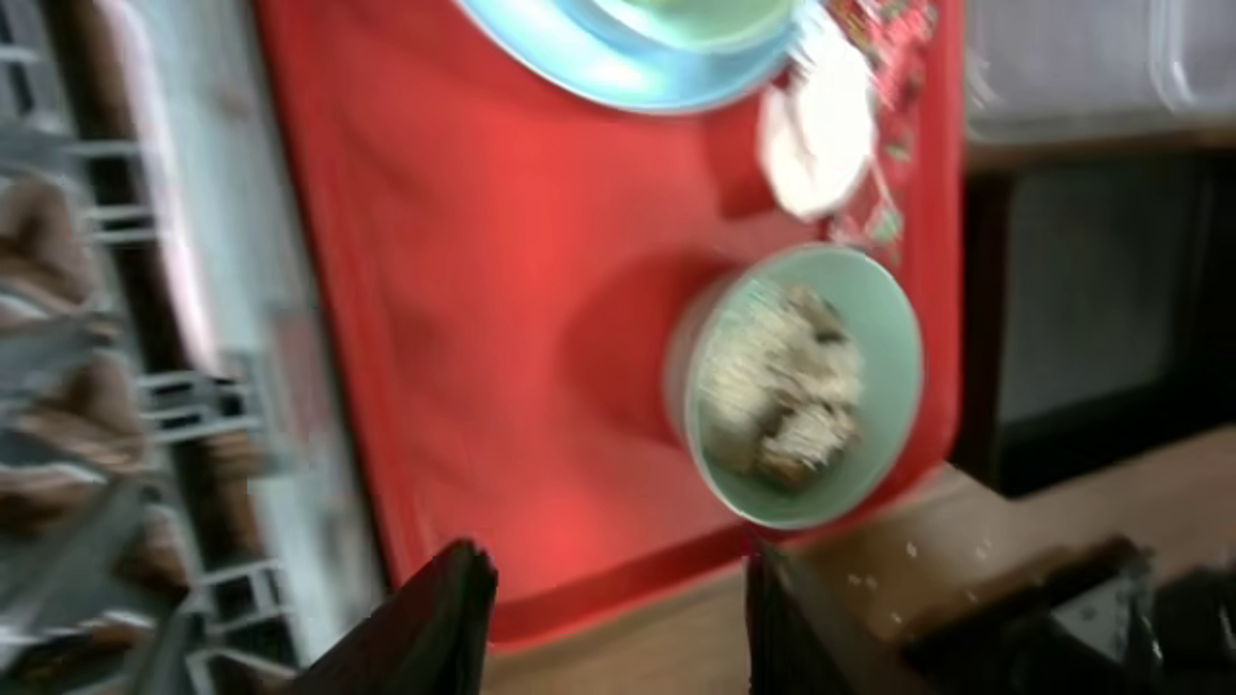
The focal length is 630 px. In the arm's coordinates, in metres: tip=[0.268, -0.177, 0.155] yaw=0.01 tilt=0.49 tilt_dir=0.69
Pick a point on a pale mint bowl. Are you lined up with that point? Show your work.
Pale mint bowl: pixel (846, 278)
Where the gripper would land: (455, 372)
Offset right in the image ≈ 0.166 m
Offset up in the image ≈ 0.037 m
Image right, in the arm's axes = (cos(yaw), sin(yaw)) = (cos(0.01), sin(0.01)) = (1.000, 0.010)
Image up, in the arm's axes = (-sin(yaw), cos(yaw)) = (-0.010, 1.000)
Move = offset right × image right + offset up × image up = 0.166 × (1.000, 0.010) + 0.037 × (-0.010, 1.000) = (0.166, 0.039) m
Target = tip + move = (0.268, -0.177) + (0.166, 0.039) = (0.434, -0.138) m
Distance to move = √(0.166² + 0.039²) = 0.171 m
Lined up (within 0.02 m)? 0.171 ≥ 0.02, so no
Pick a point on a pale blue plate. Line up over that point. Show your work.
Pale blue plate: pixel (628, 74)
Where the gripper would land: (455, 372)
Offset right in the image ≈ 0.064 m
Offset up in the image ≈ 0.114 m
Image right, in the arm's axes = (cos(yaw), sin(yaw)) = (cos(0.01), sin(0.01)) = (1.000, 0.010)
Image up, in the arm's axes = (-sin(yaw), cos(yaw)) = (-0.010, 1.000)
Move = offset right × image right + offset up × image up = 0.064 × (1.000, 0.010) + 0.114 × (-0.010, 1.000) = (0.063, 0.115) m
Target = tip + move = (0.268, -0.177) + (0.063, 0.115) = (0.331, -0.062) m
Distance to move = √(0.063² + 0.115²) = 0.131 m
Already lined up (within 0.02 m)? 0.131 ≥ 0.02, so no
